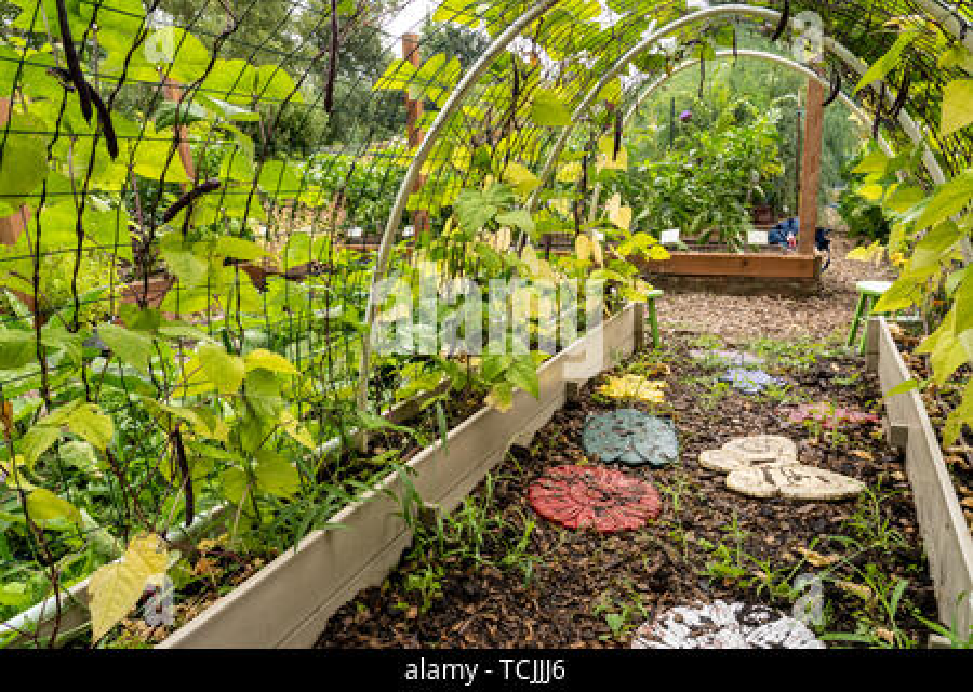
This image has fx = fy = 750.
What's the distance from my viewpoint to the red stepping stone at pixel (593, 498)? The depth is 195.2 centimeters.
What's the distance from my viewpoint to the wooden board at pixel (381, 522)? The depth is 159.2 centimeters.
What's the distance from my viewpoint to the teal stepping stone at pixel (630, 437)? The depth is 229.9 centimeters.
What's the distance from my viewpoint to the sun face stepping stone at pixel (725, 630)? The depth is 148.7 centimeters.
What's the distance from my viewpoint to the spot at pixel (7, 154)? The depth is 98.6 centimeters.
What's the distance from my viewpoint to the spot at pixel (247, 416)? The depth is 129.1 centimeters.
